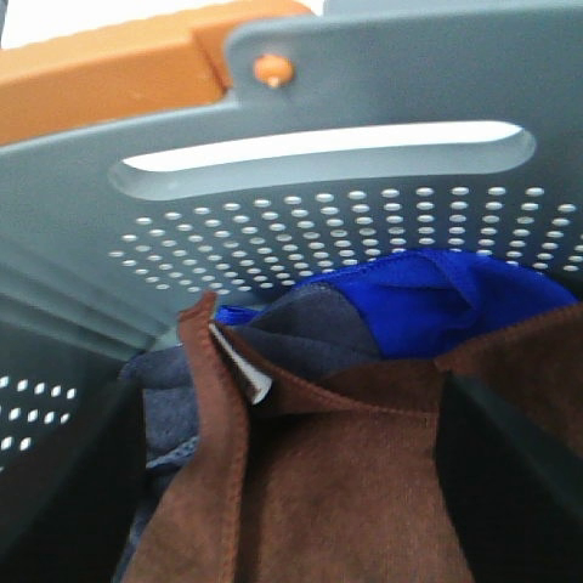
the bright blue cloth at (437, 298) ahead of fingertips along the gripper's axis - 115 millimeters.
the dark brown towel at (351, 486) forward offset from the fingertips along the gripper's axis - 51 millimeters.
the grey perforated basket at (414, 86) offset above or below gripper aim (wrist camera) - 62 millimeters up.
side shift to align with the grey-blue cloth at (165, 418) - 48 millimeters left.
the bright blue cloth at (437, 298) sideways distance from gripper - 61 millimeters right.
